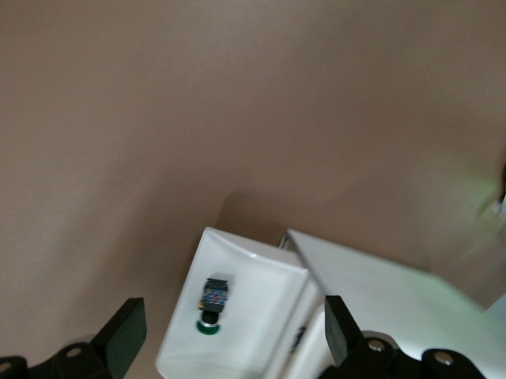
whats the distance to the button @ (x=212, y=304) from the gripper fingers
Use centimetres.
approx 32 centimetres

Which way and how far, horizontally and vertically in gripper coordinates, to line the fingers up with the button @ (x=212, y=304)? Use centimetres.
5 centimetres left; 14 centimetres down

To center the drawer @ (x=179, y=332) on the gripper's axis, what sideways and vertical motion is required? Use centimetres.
11 centimetres left; 20 centimetres down

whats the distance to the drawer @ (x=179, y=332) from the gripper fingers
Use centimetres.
approx 38 centimetres

